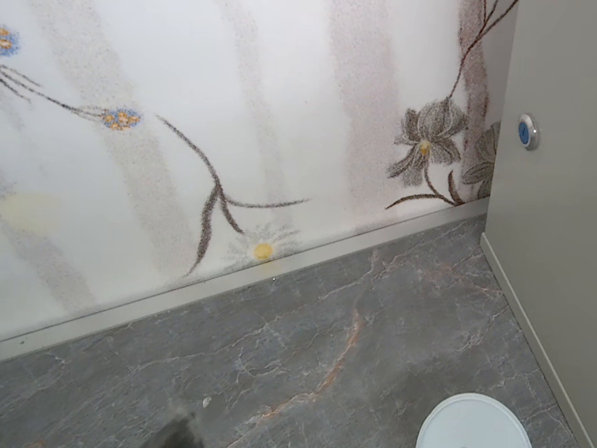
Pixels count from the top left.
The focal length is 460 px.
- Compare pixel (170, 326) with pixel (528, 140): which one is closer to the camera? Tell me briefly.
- Pretty sure it's pixel (528, 140).
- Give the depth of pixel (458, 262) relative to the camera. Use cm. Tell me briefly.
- About 44.7 cm from the camera.
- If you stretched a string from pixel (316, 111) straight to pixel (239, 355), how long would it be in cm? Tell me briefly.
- Close to 21.2 cm.
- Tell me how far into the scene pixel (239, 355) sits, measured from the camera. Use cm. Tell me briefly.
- Roughly 43.6 cm from the viewpoint.
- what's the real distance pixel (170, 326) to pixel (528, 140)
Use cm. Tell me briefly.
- roughly 35.2 cm
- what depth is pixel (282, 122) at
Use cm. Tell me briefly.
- Pixel (282, 122) sits about 42.2 cm away.
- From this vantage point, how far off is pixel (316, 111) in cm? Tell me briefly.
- Roughly 41.9 cm.
